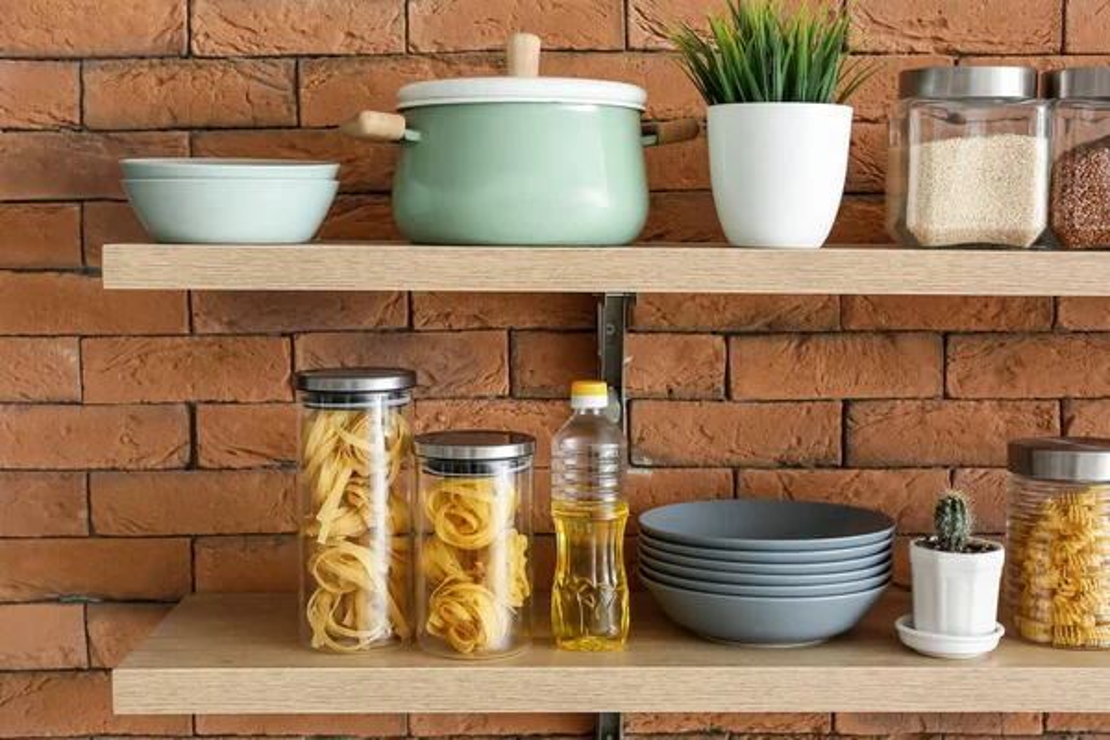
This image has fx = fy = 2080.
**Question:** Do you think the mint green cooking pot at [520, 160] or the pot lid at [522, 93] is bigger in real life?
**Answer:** mint green cooking pot

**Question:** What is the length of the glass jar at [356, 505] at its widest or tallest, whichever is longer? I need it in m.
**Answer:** 0.24

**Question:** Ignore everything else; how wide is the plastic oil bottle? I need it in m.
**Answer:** 0.06

